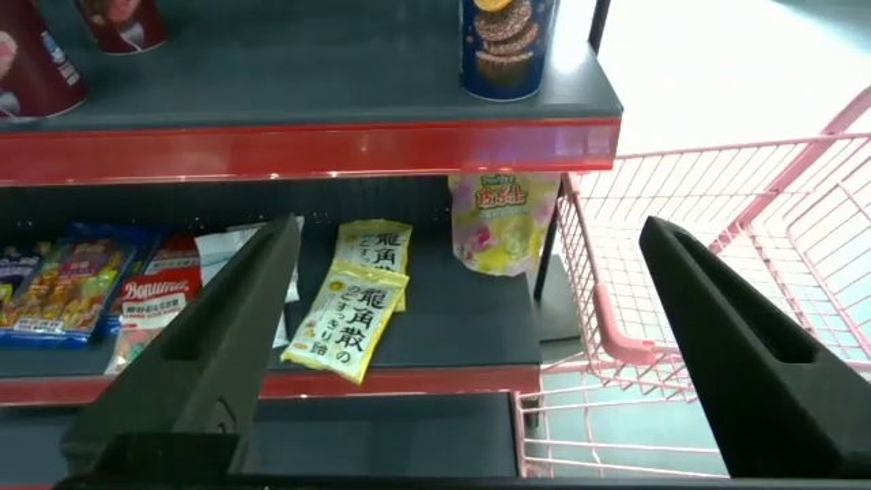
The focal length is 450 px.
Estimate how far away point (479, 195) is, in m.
0.70
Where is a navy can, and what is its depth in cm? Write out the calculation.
Location: (506, 25)
Edges: (463, 50), (547, 50)
Size in the image = 547 - 463 = 84 px
Real size ≈ 6.1 cm
Depth = focal length * real size / size in the image = 450 * 6.1 / 84 = 32.7 cm
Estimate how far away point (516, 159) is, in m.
0.35
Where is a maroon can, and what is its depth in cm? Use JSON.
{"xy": [123, 21], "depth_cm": 40.8}
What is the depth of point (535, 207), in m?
0.70
